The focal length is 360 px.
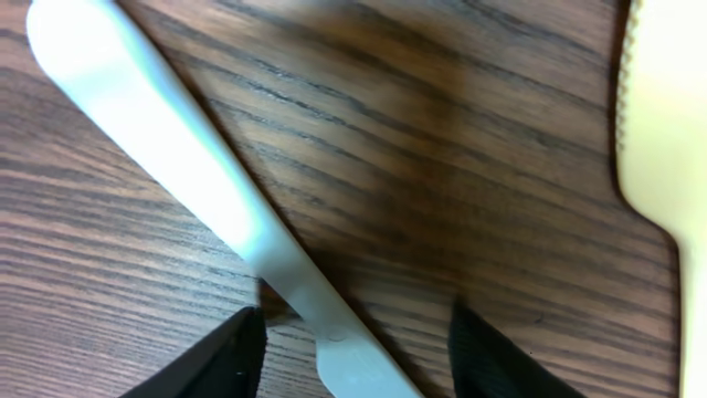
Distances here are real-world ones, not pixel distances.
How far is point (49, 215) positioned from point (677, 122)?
0.148m

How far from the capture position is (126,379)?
0.373 ft

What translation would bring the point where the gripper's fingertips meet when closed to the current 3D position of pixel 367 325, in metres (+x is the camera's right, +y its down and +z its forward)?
(0.005, 0.001, 0.004)

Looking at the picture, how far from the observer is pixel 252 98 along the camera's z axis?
0.079 m

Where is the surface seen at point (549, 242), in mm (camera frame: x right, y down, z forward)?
(48, 11, 86)

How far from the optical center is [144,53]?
7.5 cm

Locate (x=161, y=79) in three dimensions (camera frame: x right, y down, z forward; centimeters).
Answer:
(-4.0, -2.5, 7.6)

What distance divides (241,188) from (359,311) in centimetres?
4.5

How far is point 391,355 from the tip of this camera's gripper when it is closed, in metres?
0.018

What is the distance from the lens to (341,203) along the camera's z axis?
0.283ft

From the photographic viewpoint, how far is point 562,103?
7.4 centimetres

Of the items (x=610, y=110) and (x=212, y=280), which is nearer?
(x=610, y=110)

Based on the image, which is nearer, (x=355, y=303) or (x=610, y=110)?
(x=610, y=110)

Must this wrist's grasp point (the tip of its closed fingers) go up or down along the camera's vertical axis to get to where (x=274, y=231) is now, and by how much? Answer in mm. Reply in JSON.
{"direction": "up", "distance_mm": 26}

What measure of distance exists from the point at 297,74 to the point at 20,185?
0.256ft

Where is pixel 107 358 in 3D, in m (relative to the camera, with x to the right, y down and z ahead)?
(-0.076, 0.050, 0.111)

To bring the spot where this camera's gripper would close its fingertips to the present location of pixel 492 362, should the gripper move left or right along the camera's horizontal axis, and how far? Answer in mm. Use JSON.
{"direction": "right", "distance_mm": 26}

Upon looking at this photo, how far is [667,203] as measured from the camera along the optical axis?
7.8cm

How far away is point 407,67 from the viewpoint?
74 millimetres

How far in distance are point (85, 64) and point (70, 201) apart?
37 mm

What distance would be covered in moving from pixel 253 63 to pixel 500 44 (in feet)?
0.168

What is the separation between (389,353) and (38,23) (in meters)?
0.114

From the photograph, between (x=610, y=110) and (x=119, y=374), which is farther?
(x=119, y=374)

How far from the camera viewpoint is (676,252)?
8.5 centimetres

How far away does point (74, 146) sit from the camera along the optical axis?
0.086 metres
